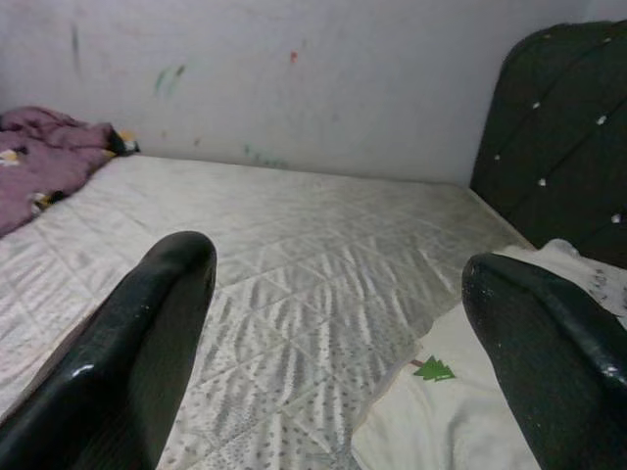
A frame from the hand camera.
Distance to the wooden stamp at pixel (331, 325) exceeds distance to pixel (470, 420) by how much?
not in view
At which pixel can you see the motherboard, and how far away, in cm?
not in view
